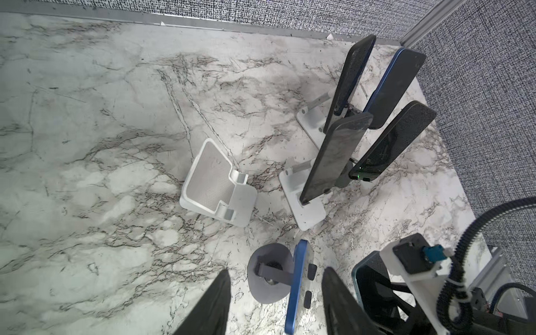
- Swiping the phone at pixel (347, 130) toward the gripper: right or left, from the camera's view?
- Left
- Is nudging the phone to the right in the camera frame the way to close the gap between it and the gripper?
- No
